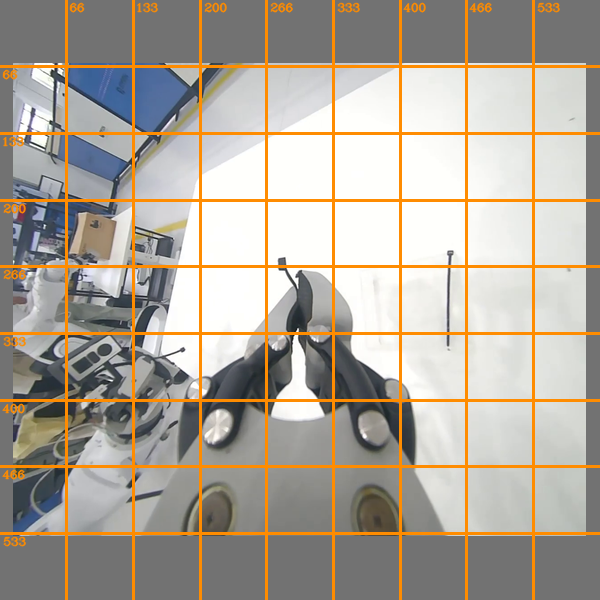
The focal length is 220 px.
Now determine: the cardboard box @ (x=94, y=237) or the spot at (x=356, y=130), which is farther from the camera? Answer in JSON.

{"value": "cardboard box @ (x=94, y=237)"}

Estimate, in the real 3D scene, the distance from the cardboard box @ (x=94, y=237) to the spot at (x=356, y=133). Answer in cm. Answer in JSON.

{"value_cm": 172.6}

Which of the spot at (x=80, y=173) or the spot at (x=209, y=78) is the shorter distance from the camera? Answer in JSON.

{"value": "spot at (x=209, y=78)"}

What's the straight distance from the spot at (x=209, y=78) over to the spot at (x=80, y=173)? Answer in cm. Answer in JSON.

{"value_cm": 316.2}

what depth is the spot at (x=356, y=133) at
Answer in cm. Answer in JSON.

{"value_cm": 31.6}

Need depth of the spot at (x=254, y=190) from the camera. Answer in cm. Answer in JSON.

{"value_cm": 45.2}

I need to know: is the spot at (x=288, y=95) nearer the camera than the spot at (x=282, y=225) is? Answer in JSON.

{"value": false}

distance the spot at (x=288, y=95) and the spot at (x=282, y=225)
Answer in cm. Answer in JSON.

{"value_cm": 156.0}

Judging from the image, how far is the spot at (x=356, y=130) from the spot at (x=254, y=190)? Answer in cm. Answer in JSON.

{"value_cm": 23.8}

